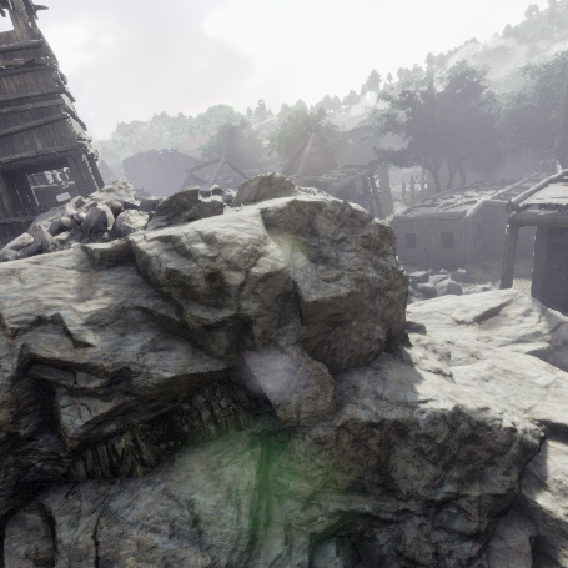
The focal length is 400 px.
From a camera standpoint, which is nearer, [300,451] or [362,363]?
[300,451]

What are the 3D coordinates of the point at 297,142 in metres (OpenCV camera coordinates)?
(1.56, -16.28, 47.41)

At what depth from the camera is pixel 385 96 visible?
3791 centimetres

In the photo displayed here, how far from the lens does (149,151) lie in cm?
6967

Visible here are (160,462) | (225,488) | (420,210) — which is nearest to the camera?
(225,488)

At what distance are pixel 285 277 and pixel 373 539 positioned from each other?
4.49 m

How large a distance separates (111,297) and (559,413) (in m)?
8.90

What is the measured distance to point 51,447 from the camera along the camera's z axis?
20.4ft

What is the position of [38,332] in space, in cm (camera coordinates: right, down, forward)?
(-390, 79, 626)

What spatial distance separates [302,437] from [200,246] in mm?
3546

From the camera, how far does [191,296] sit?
649 centimetres

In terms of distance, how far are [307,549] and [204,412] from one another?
2.60m

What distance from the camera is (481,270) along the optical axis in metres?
21.4

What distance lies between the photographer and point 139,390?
609cm

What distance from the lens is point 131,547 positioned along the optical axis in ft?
16.4

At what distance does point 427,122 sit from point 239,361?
3756cm

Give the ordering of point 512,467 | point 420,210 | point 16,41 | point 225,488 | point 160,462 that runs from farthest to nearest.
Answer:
point 420,210 → point 16,41 → point 512,467 → point 160,462 → point 225,488

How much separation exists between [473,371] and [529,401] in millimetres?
1477

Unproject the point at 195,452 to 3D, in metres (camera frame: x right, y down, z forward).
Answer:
(-1.46, 2.78, 6.41)

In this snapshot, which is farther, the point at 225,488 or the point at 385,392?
the point at 385,392

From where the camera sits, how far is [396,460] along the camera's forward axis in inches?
256

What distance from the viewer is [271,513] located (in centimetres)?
602

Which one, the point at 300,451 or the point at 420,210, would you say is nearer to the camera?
the point at 300,451
